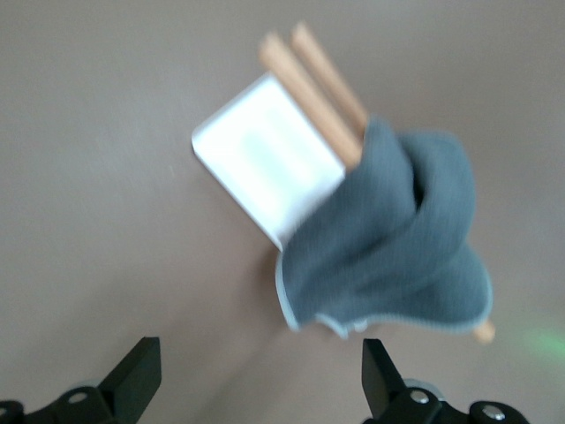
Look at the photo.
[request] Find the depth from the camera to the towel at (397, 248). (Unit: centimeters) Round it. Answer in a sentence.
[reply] In camera coordinates, the towel at (397, 248) has a depth of 21cm.
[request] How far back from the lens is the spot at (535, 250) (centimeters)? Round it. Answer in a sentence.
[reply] Along the camera's viewing axis, the spot at (535, 250) is 45cm out.
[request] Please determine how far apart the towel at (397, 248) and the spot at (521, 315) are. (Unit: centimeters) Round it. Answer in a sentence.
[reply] A string stretched from the towel at (397, 248) to the spot at (521, 315) would measure 34cm.
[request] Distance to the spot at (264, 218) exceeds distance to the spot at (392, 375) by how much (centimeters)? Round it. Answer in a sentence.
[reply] The additional distance from the camera to the spot at (264, 218), beyond the spot at (392, 375), is 19cm.
